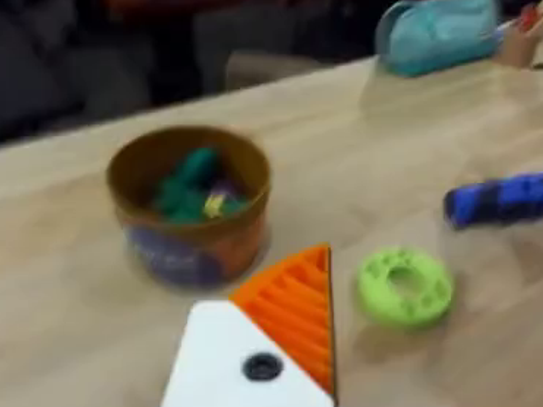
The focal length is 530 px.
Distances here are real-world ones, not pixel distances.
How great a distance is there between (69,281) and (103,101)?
1697mm

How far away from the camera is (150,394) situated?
1.345ft

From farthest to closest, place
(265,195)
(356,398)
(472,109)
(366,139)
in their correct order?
(472,109)
(366,139)
(265,195)
(356,398)

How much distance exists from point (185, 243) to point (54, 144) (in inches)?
11.28

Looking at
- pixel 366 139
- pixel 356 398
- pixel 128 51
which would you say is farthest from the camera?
pixel 128 51

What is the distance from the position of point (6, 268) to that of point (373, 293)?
327 mm

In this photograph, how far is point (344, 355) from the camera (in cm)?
43.9

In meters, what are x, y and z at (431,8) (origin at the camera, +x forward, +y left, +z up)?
(0.798, -0.241, 0.295)

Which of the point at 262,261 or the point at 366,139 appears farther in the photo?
the point at 366,139

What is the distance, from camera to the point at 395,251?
502mm

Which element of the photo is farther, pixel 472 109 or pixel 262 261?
pixel 472 109

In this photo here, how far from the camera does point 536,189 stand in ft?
1.795

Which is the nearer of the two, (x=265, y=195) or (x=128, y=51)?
(x=265, y=195)

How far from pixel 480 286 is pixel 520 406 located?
12.4 cm

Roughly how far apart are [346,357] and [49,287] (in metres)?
0.265

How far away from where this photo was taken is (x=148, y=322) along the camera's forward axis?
459mm

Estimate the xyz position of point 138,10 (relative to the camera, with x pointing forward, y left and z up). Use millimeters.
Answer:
(1269, 296, 433)

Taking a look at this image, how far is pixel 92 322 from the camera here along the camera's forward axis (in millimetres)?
458

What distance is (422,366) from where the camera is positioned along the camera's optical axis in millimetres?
431

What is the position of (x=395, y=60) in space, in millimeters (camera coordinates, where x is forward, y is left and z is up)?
(797, -188, 214)

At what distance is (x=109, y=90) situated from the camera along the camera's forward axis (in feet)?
6.996

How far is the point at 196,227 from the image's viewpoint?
0.418 meters

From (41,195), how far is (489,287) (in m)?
0.460
